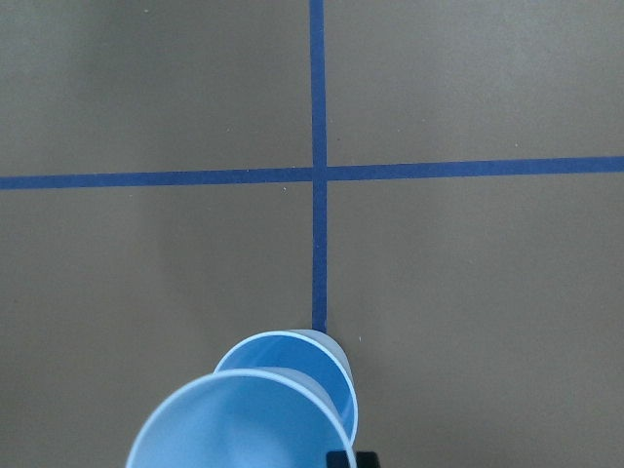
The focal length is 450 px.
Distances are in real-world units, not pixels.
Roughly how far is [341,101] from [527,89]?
0.123 meters

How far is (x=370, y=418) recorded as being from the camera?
296mm

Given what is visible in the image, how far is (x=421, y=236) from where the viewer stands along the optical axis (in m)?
0.300

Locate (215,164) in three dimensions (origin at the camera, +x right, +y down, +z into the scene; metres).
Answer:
(-0.069, -0.049, 0.324)

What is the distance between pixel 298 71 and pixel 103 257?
0.646 feet

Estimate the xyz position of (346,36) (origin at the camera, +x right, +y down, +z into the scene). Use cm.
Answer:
(2.4, -13.8, 31.7)

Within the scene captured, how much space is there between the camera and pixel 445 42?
0.306 meters

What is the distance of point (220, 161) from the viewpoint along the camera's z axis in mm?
324

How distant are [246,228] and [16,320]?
0.192 meters

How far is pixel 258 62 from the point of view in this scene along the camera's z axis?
32.5 centimetres

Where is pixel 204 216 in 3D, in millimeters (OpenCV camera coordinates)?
(-77, -11, 323)

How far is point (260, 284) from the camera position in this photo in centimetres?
31.3

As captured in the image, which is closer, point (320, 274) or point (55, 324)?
point (320, 274)

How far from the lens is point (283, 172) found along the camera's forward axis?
31.7cm

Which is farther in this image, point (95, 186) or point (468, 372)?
point (95, 186)

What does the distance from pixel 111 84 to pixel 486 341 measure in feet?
1.067

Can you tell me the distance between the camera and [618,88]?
0.944ft

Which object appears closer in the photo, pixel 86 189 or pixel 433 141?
pixel 433 141

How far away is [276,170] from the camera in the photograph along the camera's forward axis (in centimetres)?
31.8

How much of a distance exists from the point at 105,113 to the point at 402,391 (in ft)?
0.963

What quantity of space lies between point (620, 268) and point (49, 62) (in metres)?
0.434
